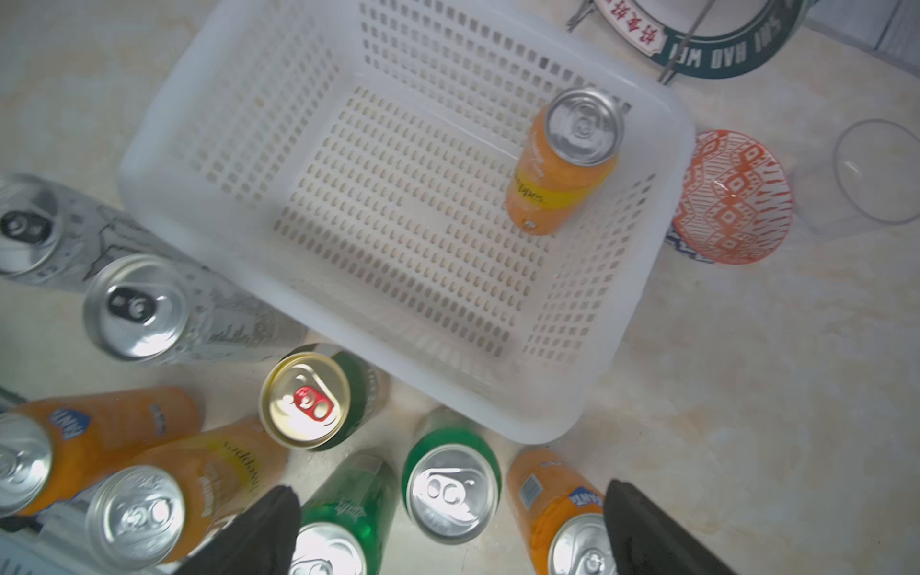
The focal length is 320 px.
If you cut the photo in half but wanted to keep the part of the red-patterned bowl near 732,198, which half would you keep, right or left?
right
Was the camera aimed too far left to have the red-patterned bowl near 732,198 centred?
yes
